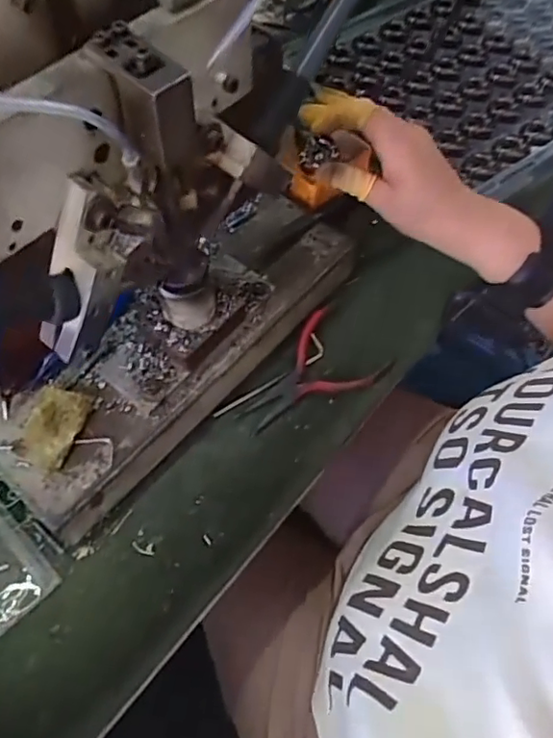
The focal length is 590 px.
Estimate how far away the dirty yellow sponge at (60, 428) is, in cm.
37.9
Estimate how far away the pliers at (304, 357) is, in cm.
44.4
